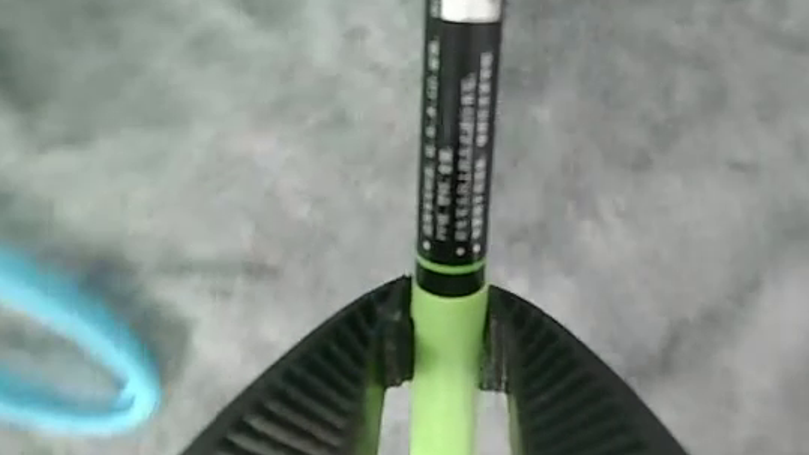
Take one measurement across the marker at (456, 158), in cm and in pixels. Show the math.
Actual span ~ 1.1 cm
Edges: (420, 157), (492, 160)
Span in pixels = sqrt((492 - 420)**2 + (160 - 157)**2) = 72 px
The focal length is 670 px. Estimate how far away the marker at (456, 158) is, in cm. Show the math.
Depth = focal length * actual span / span in pixels = 670 * 1.1 / 72 = 10.2 cm
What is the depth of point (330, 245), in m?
0.149
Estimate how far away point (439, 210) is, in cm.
10.8
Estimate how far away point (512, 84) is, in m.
0.129
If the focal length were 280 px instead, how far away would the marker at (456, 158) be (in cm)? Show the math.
Depth = focal length * actual span / span in pixels = 280 * 1.1 / 72 = 4.3 cm
